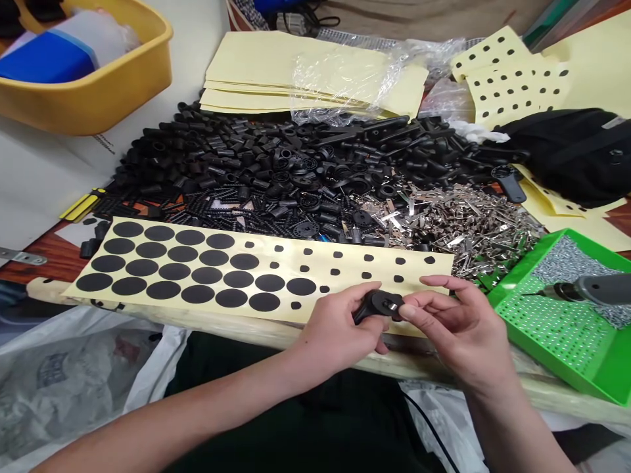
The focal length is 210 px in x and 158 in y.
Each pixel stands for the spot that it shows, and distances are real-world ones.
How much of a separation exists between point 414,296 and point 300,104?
0.508m

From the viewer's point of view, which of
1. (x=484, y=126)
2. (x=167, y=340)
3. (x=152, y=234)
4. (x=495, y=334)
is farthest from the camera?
(x=484, y=126)

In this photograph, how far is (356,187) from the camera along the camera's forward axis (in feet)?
1.183

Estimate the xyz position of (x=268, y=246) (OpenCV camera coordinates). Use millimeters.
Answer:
(-68, 19, 295)

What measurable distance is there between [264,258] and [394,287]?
0.183 meters

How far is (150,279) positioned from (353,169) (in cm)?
38.4

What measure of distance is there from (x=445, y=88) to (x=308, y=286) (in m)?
0.605

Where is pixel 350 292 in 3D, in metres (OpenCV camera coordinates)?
(0.036, 0.079, 0.224)

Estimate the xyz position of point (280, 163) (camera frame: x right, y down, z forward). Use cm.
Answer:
(-6.1, -16.8, 35.6)

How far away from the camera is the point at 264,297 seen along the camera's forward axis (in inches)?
10.53

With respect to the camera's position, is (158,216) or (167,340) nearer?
(158,216)

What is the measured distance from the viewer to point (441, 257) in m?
0.290

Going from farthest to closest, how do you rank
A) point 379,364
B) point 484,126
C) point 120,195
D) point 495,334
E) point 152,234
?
point 484,126
point 120,195
point 152,234
point 379,364
point 495,334

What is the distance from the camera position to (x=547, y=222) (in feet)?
1.364

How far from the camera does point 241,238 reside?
0.964 feet

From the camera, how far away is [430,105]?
0.470 metres

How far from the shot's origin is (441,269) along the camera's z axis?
0.949ft

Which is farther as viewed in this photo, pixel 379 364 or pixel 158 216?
pixel 158 216

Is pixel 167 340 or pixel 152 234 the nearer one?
pixel 152 234

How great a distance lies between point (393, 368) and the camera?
0.240m

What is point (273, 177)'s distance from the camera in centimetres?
34.4

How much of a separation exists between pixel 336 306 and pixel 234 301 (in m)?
0.134

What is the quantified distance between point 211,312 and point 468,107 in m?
0.700
